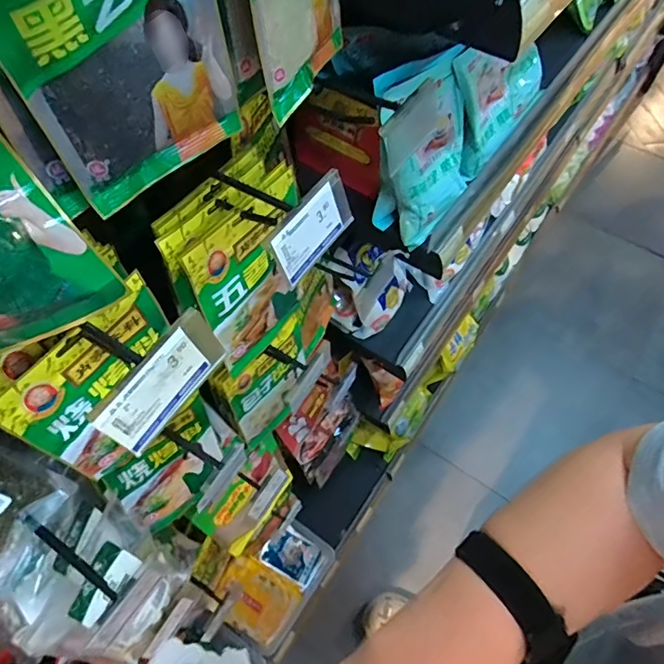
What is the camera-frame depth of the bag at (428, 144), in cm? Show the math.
Opposite edges: (449, 63), (409, 248)
Physical span across the view ≈ 21.8 cm
Apparent span = √((449 − 409)² + (248 − 63)²) = 189 px
Focal length ≈ 480 px
Depth = focal length × physical span / apparent span = 480 × 21.8 / 189 = 55.4 cm
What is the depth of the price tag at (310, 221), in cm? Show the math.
Opposite edges: (344, 188), (276, 264)
Physical span across the view ≈ 7.0 cm
Apparent span = √((344 − 276)² + (264 − 188)²) = 102 px
Depth = focal length × physical span / apparent span = 480 × 7.0 / 102 = 32.9 cm
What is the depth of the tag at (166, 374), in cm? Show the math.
Opposite edges: (211, 330), (110, 439)
Physical span across the view ≈ 8.3 cm
Apparent span = √((211 − 110)² + (439 − 330)²) = 149 px
Depth = focal length × physical span / apparent span = 480 × 8.3 / 149 = 26.7 cm
